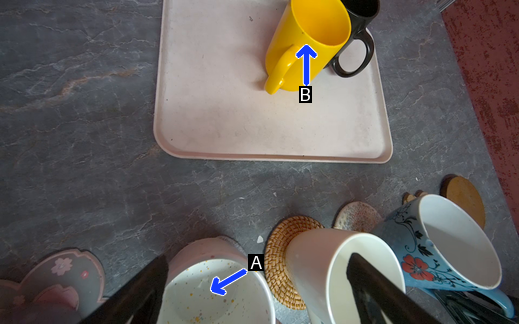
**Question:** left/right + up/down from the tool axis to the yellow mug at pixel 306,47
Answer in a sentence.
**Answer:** Depth aside, aligning with the yellow mug at pixel 306,47 needs a move of 58 mm to the right and 102 mm up.

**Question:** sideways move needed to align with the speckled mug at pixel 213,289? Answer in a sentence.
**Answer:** The lateral move that lines the hand up with the speckled mug at pixel 213,289 is 46 mm to the left.

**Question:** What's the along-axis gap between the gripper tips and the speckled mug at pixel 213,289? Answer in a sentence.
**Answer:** The remaining forward travel before the fingers are even with the speckled mug at pixel 213,289 is 59 mm.

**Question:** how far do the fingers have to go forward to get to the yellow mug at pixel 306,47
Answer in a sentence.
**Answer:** The yellow mug at pixel 306,47 lies ahead of the gripper tips, along the gripper axis, by 177 mm.

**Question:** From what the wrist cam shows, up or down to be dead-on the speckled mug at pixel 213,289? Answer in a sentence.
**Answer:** In my own camera frame, to point at the speckled mug at pixel 213,289 I have to go down.

